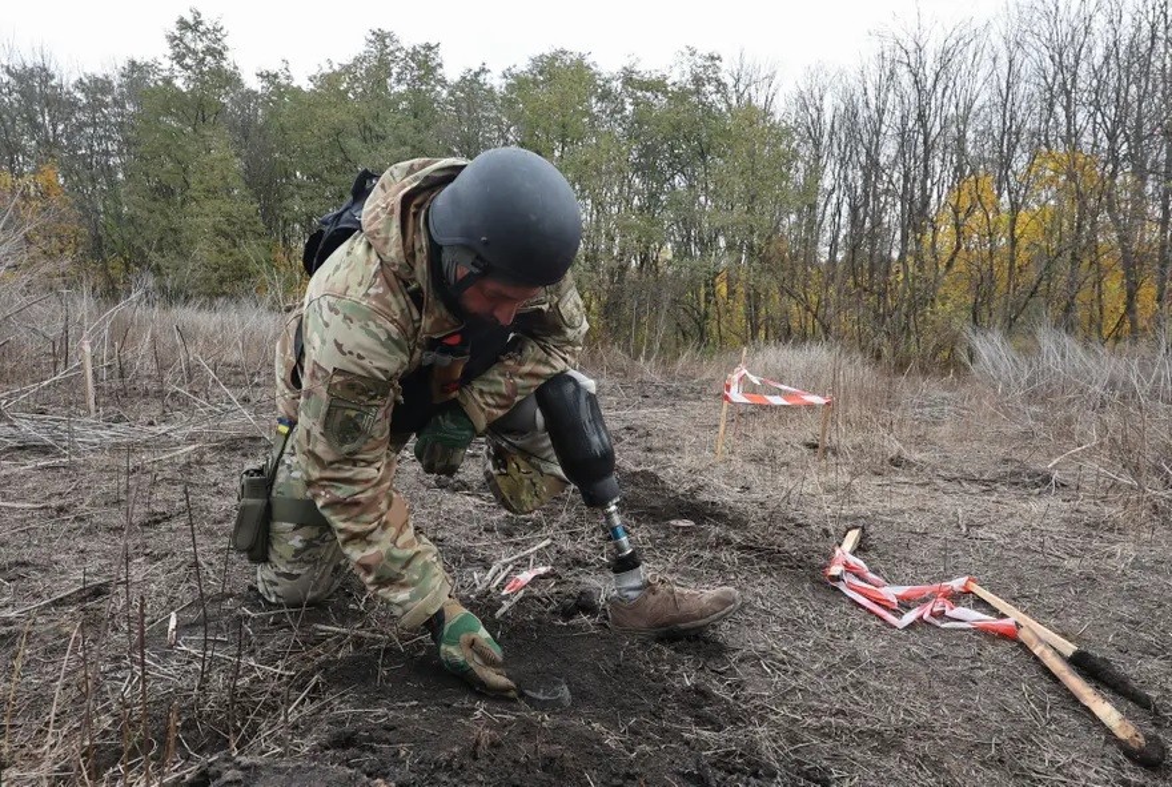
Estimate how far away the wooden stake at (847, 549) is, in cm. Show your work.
Edge pixels: (857, 525), (831, 579)
True span ≈ 27.4 cm
Apparent span = sqrt((857 - 831)^2 + (579 - 525)^2) = 60 px
Focal length ≈ 720 px
Distance from the camera = focal length * true span / apparent span = 720 * 27.4 / 60 = 328.8 cm
